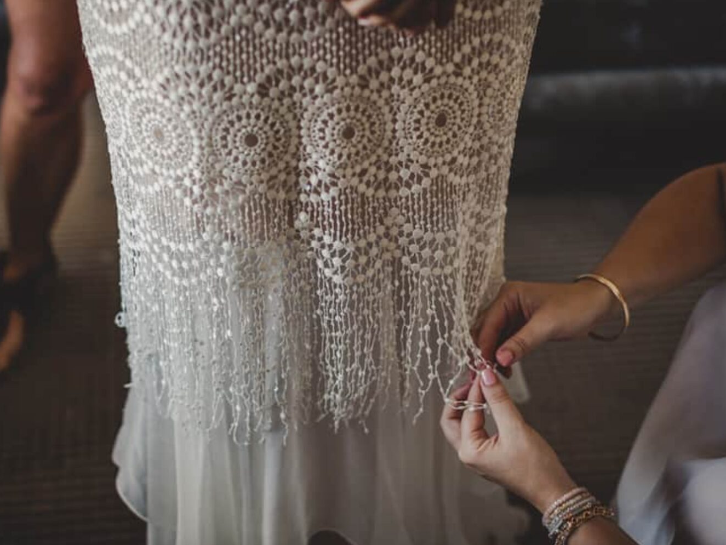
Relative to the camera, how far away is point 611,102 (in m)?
1.68

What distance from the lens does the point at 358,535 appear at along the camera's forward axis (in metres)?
1.02

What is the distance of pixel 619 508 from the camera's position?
96 centimetres

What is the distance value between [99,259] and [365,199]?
38.3 inches

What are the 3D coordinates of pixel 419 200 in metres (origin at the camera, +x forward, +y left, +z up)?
(0.72, -0.04, 0.05)

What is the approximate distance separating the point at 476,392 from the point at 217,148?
32cm

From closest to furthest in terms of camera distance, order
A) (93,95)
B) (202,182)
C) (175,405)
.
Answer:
(202,182) < (175,405) < (93,95)

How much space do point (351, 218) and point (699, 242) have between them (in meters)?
0.36

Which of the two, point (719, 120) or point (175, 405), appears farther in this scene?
point (719, 120)

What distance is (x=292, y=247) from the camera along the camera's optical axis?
0.73 m

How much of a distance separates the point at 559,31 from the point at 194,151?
1.09 meters

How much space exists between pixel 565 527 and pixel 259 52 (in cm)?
44

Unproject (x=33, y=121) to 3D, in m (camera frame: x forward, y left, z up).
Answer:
(1.26, 0.45, 0.21)

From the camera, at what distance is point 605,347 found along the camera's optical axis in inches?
57.0

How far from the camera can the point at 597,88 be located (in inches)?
65.3

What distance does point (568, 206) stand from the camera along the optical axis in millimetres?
1718

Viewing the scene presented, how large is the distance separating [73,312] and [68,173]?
0.22m

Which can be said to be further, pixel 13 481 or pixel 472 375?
pixel 13 481

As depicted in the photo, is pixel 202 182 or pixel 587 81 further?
pixel 587 81

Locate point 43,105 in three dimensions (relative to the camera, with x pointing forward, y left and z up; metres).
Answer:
(1.23, 0.43, 0.22)

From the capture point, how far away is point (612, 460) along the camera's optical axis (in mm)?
1276

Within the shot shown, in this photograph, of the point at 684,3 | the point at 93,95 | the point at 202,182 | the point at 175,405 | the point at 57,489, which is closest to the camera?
the point at 202,182

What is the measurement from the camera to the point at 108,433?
4.17ft
